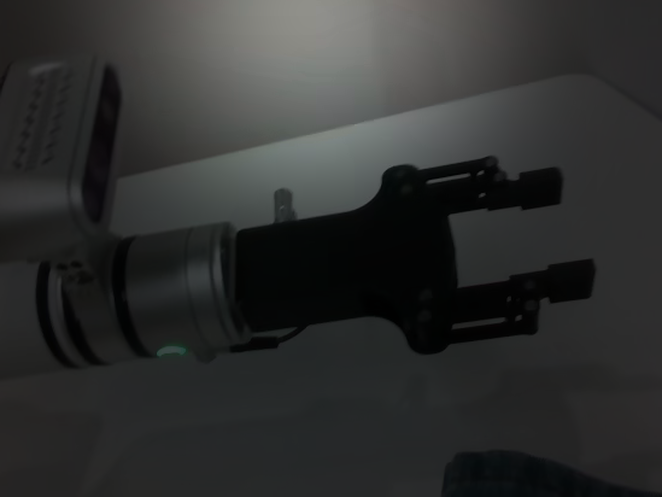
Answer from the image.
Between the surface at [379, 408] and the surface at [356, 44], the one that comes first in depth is the surface at [379, 408].
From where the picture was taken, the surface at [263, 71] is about 90.2 centimetres away.
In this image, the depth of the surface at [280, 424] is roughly 43.0 centimetres.
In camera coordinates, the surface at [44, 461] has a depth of 43.4 centimetres.
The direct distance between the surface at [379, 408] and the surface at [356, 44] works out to 55.5 centimetres.
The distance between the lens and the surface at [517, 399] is 41.8 centimetres.
